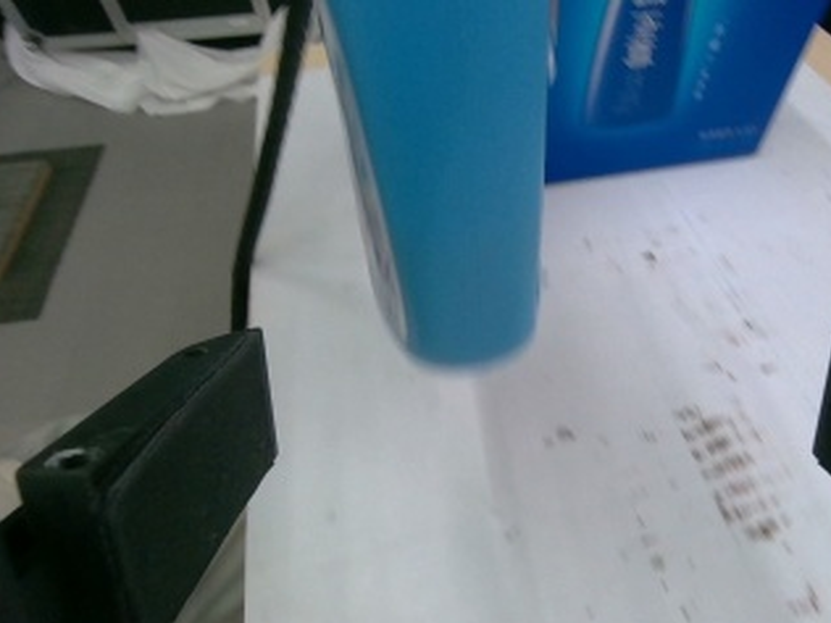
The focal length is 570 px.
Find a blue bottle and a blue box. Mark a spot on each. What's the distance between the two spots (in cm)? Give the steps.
Blue bottle: pixel (435, 59), depth ≈ 9.1 cm
Blue box: pixel (671, 69), depth ≈ 36.7 cm
Difference in the image plane ≈ 17.2 cm
Depth difference = 36.7 − 9.1 = 27.6 cm
Straight-line distance = √(difference in the image plane² + depth difference²) = √(17.2² + 27.6²) = 32.5 cm
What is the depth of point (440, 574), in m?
0.258
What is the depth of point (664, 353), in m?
0.331
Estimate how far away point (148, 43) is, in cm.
153.7
